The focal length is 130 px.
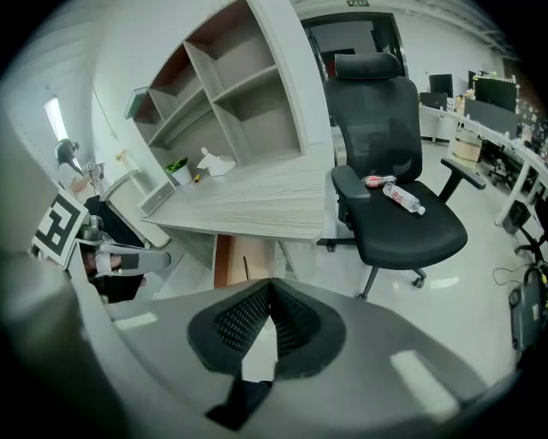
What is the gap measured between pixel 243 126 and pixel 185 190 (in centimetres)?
42.3

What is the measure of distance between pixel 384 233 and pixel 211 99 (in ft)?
2.52

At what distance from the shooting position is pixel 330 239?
84.7cm

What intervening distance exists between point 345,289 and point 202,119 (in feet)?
4.00

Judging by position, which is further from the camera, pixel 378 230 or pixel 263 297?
pixel 378 230

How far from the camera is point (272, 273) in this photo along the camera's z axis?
0.27 metres

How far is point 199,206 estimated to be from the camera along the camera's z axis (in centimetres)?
37.0

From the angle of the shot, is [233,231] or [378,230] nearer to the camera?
[233,231]

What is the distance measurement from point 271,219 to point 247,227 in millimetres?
43

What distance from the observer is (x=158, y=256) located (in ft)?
0.51

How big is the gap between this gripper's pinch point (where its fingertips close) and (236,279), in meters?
0.32

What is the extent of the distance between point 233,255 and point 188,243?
2.280 feet

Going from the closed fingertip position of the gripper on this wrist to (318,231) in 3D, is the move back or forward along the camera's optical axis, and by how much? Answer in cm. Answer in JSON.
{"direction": "forward", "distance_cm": 6.6}

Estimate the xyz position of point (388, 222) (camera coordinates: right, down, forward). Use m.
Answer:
(0.453, 0.030, 0.413)

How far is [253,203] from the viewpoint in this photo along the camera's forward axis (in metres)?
0.28

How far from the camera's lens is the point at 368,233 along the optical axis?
410 millimetres

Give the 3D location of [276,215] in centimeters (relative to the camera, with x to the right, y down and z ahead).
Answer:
(0.6, 0.1, 22.3)

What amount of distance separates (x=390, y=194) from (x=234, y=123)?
2.504 feet

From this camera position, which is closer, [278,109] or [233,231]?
[233,231]

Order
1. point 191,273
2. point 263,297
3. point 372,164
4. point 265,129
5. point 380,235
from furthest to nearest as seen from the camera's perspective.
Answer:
point 191,273
point 372,164
point 265,129
point 380,235
point 263,297

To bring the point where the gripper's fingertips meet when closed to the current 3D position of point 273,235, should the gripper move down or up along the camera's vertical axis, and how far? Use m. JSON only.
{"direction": "up", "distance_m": 0.022}

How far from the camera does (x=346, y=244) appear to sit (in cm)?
78.4

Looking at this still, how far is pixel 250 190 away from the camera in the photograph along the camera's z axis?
0.32 meters

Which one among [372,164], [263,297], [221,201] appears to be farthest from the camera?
[372,164]

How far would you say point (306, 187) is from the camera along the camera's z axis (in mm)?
256

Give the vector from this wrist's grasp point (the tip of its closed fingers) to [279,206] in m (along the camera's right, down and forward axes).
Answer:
(0.020, -0.069, 0.133)

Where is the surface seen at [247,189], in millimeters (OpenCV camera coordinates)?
(-64, -65, 334)
